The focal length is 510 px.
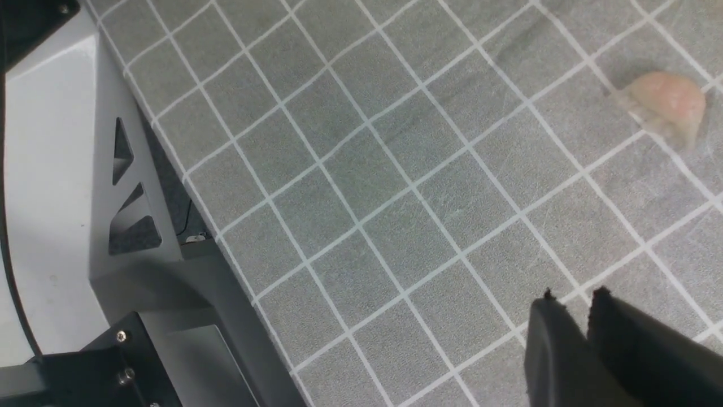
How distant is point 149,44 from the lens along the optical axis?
370mm

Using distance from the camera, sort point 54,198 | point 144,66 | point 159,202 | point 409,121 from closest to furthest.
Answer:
point 409,121 → point 144,66 → point 54,198 → point 159,202

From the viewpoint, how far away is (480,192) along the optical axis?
0.287 metres

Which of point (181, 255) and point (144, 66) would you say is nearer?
point (144, 66)

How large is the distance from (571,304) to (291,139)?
19.0 centimetres

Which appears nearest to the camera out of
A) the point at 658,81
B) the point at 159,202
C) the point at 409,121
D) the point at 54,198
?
the point at 658,81

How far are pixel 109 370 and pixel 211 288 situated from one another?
27.0cm

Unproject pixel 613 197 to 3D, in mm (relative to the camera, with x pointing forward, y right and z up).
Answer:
(268, 125, 8)

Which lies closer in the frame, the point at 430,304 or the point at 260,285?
the point at 430,304

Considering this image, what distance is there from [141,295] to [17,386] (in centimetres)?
27.4

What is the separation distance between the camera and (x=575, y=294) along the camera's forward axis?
0.264 m

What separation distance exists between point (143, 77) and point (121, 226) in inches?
8.51

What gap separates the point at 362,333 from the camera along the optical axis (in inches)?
11.45

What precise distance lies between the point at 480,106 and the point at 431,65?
0.041 metres

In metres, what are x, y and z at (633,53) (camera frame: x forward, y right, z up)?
(0.277, 0.141, 0.086)

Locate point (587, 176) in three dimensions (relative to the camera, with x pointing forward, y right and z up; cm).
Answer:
(27.3, 11.4, 1.9)

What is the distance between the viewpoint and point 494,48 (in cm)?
30.0

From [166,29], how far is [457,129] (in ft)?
0.737

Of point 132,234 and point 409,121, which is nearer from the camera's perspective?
point 409,121

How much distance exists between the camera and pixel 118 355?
1.082ft

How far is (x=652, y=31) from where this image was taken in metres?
0.277

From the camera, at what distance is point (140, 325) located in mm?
337

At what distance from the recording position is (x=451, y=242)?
0.286 meters
